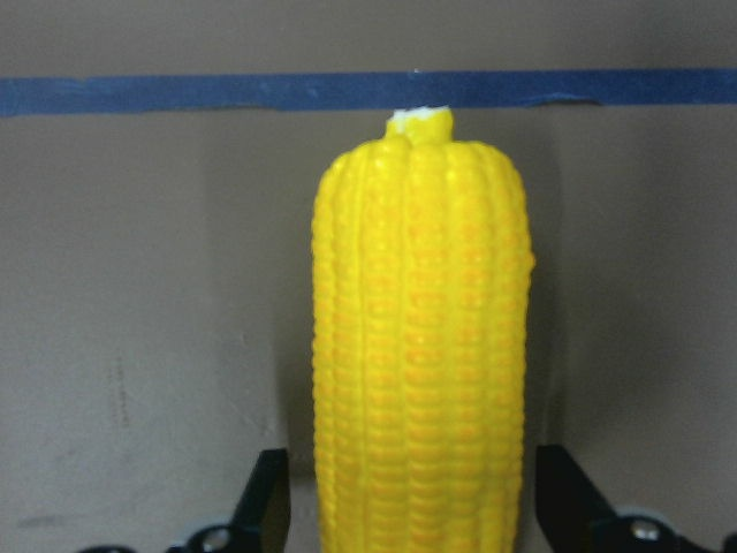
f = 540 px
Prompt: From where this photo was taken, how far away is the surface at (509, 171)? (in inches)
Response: 4 inches.

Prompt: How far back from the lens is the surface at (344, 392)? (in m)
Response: 0.11 metres.

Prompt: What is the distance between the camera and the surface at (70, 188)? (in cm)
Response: 14 centimetres.

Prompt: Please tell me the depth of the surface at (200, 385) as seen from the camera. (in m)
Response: 0.15 metres.

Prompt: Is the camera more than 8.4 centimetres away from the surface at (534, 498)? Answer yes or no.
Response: Yes.

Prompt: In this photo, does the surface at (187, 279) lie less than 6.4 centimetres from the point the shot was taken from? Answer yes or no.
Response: No.

